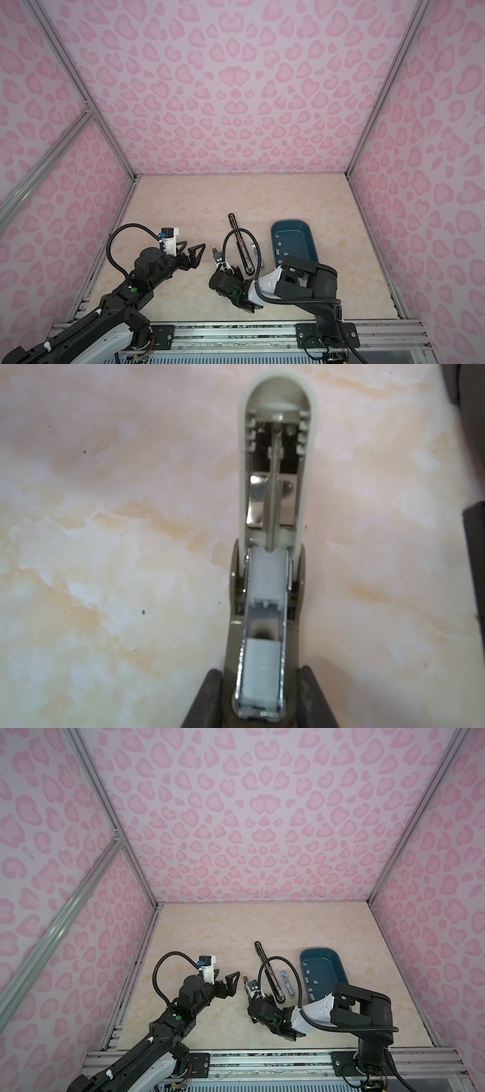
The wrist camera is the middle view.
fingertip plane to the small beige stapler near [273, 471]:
1.8 centimeters
